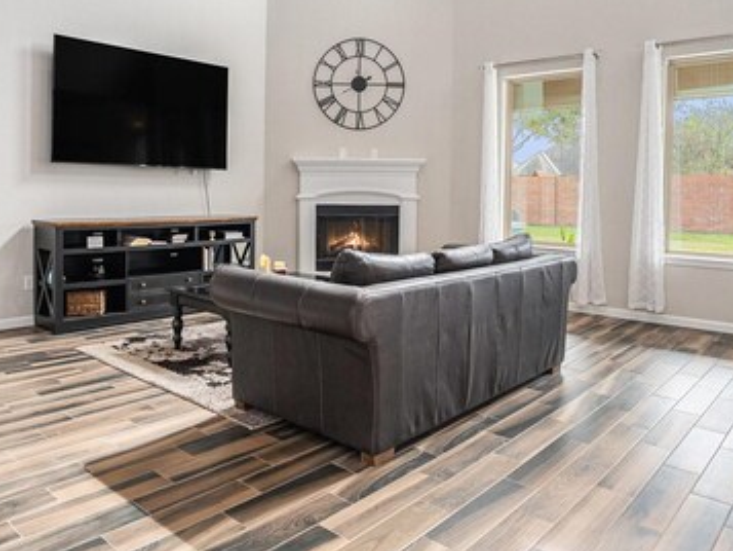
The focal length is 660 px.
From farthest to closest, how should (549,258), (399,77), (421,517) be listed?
(399,77)
(549,258)
(421,517)

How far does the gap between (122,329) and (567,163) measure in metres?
4.37

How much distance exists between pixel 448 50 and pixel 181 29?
9.01 feet

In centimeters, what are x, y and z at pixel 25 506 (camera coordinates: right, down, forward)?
(-123, 82, 232)

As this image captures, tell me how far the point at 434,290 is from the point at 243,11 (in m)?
4.71

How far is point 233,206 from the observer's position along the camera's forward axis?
6573mm

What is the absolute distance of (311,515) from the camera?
2.40 meters

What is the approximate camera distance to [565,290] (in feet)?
13.7

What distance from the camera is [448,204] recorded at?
6.98m

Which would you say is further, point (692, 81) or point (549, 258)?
point (692, 81)

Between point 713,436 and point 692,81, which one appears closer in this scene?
point 713,436

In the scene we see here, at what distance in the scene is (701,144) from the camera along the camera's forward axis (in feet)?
18.9

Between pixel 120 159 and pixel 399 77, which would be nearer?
pixel 120 159

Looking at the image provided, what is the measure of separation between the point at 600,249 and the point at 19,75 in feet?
16.9

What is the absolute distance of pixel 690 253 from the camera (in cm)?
584

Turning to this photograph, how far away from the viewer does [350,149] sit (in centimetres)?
686

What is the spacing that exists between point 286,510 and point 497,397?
1674 millimetres

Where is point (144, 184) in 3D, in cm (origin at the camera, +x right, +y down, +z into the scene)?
(-205, -84, 581)

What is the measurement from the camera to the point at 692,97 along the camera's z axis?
18.9 feet

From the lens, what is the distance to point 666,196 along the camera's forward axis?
5892mm

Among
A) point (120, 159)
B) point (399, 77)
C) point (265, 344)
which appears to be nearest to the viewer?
point (265, 344)

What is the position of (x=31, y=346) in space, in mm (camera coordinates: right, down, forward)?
(-2356, 496, 4454)

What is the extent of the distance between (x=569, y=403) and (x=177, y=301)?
242 centimetres
